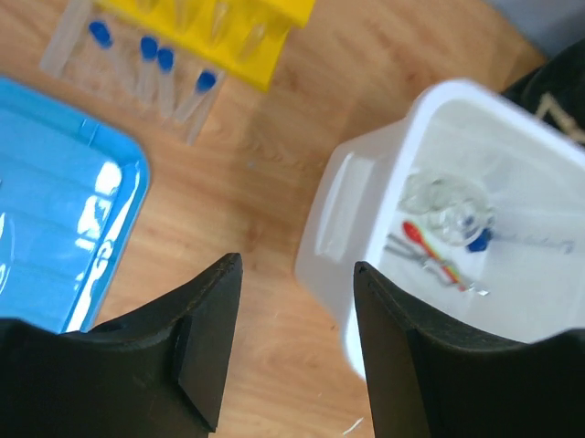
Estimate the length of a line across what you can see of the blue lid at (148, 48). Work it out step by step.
True size ≈ 1.7 cm
Edges: (148, 36), (148, 60)
Size in pixels = 60 - 36 = 24 px
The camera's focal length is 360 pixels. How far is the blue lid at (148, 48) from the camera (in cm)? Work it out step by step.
Depth = focal length · true size / size in pixels = 360 · 1.7 / 24 = 25.5 cm
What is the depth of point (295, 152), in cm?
40.4
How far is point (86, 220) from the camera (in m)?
0.33
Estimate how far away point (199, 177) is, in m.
0.37
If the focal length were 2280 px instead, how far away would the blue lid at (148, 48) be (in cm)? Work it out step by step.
Depth = focal length · true size / size in pixels = 2280 · 1.7 / 24 = 161.5 cm
